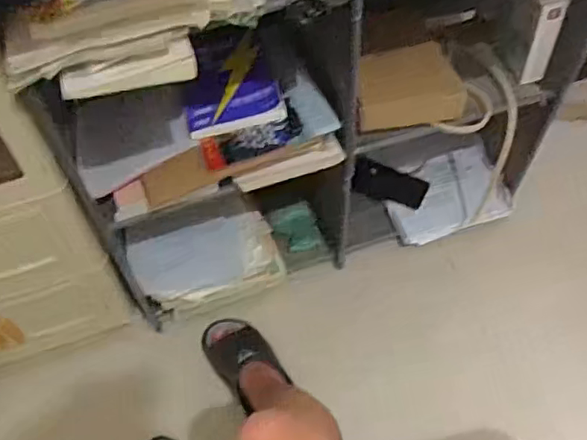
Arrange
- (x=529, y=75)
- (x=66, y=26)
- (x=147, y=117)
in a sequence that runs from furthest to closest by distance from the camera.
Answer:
1. (x=529, y=75)
2. (x=147, y=117)
3. (x=66, y=26)

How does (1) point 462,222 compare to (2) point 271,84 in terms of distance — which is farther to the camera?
(1) point 462,222

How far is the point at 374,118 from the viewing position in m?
1.017

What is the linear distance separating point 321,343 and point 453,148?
0.481 meters

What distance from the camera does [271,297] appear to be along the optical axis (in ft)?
3.766

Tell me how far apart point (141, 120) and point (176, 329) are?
43.7 centimetres

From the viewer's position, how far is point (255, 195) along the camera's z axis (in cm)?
112.5

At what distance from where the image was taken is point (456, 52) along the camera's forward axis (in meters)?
1.049

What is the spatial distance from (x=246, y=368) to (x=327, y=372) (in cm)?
27.0

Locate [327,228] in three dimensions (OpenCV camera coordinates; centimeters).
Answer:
(6.6, 1.7, 116.6)

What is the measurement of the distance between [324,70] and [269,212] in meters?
0.346

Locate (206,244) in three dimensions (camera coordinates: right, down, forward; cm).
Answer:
(-15.2, 4.3, 103.1)

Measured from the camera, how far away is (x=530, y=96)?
1008 millimetres

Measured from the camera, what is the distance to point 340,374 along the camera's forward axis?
1.175 metres

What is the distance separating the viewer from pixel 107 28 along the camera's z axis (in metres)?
0.593

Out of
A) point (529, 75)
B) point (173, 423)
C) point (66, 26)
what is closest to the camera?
point (66, 26)

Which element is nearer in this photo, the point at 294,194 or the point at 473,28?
the point at 473,28

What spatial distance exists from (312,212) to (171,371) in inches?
16.18

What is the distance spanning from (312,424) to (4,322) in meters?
0.637

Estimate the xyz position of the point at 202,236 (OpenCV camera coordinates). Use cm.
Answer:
(-15.9, 2.8, 102.7)

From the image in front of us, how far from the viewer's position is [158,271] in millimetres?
1010

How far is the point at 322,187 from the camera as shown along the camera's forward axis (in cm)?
114.5

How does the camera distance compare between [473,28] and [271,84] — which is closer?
[271,84]
